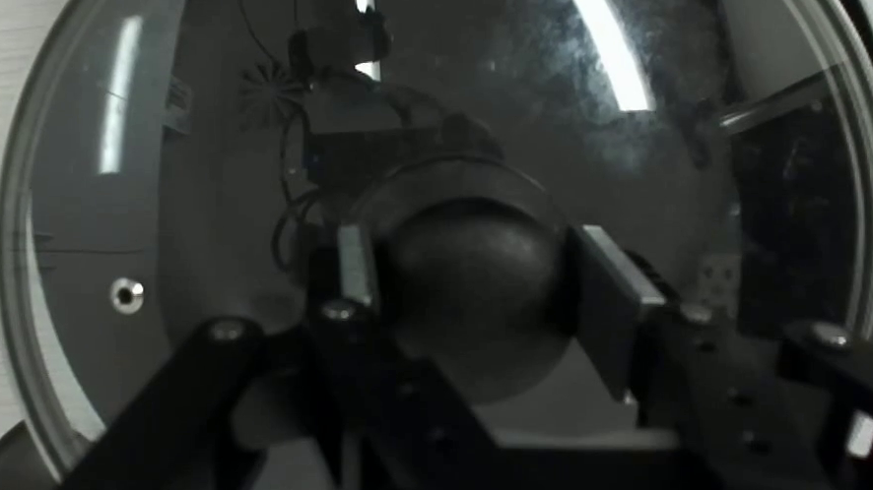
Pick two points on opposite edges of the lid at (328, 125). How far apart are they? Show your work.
Actual size ≈ 23.7 cm
Endpoints: (2, 181), (856, 37)
Apparent size = √((856 - 2)² + (181 - 37)²) = 866 px
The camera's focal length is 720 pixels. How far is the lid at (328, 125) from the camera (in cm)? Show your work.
Distance = focal length × actual size / apparent size = 720 × 23.7 / 866 = 19.7 cm
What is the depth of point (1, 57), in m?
0.311
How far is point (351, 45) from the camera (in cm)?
20.3
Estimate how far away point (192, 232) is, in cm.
21.2
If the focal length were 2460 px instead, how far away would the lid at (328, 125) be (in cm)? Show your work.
Distance = focal length × actual size / apparent size = 2460 × 23.7 / 866 = 67.3 cm
